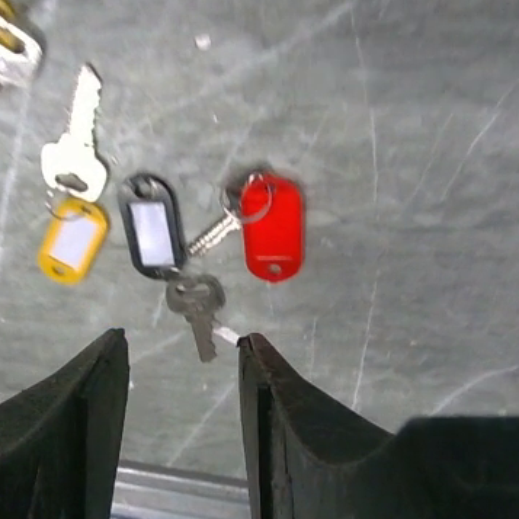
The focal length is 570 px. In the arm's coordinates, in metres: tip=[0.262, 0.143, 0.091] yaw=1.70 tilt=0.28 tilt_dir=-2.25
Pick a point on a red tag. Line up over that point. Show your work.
Red tag: pixel (271, 199)
Spot straight below the gripper: (239, 184)
Gap right in the image: about 0.012 m
Gap up in the image: about -0.004 m
Image right, in the arm's axes = (cos(yaw), sin(yaw)) = (cos(1.70), sin(1.70)) = (-0.129, 0.992)
Image up, in the arm's axes = (-sin(yaw), cos(yaw)) = (-0.992, -0.129)
Move = gap right * image right + gap up * image up = 0.012 * (-0.129, 0.992) + (-0.004) * (-0.992, -0.129) = (0.002, 0.012) m
Target = tip + move = (0.262, 0.143) + (0.002, 0.012) = (0.264, 0.155) m
Distance to move = sqrt(0.002^2 + 0.012^2) = 0.012 m
Lined up to begin with (within 0.02 m)? 0.012 < 0.02, so yes
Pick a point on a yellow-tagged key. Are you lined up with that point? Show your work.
Yellow-tagged key: pixel (76, 233)
Spot straight below the gripper: (239, 184)
Gap right in the image: about -0.067 m
Gap up in the image: about -0.030 m
Image right, in the arm's axes = (cos(yaw), sin(yaw)) = (cos(1.70), sin(1.70)) = (-0.129, 0.992)
Image up, in the arm's axes = (-sin(yaw), cos(yaw)) = (-0.992, -0.129)
Move = gap right * image right + gap up * image up = -0.067 * (-0.129, 0.992) + (-0.030) * (-0.992, -0.129) = (0.038, -0.063) m
Target = tip + move = (0.262, 0.143) + (0.038, -0.063) = (0.300, 0.080) m
Distance to move = sqrt(0.038^2 + (-0.063)^2) = 0.074 m
Lined up (within 0.02 m)? 0.074 >= 0.02, so no
